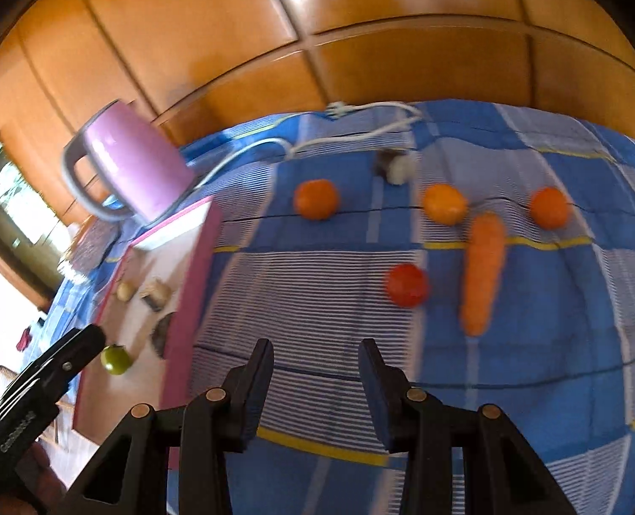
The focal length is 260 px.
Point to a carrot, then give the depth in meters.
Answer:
[483,272], 0.142 meters

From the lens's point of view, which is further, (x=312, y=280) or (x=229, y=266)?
(x=229, y=266)

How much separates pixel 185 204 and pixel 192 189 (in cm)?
6.3

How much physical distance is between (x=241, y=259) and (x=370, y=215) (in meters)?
0.132

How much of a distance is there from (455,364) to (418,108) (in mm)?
371

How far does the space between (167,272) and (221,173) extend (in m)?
0.206

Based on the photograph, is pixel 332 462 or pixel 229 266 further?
pixel 229 266

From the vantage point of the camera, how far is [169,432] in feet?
0.188

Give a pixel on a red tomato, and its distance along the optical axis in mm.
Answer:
[406,285], 156 mm

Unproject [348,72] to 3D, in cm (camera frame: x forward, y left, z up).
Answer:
(36.2, -5.3, 31.9)

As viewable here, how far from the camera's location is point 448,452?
4.6 centimetres

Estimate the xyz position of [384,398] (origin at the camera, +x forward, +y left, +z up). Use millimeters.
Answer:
(73, -22, -45)

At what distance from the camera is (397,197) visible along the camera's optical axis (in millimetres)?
240

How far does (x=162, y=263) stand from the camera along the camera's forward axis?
306mm

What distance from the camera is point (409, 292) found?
15.5 cm

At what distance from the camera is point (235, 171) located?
0.361 meters

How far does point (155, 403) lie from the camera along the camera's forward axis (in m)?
0.170

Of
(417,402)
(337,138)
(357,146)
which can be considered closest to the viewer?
(417,402)

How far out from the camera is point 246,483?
11.4cm
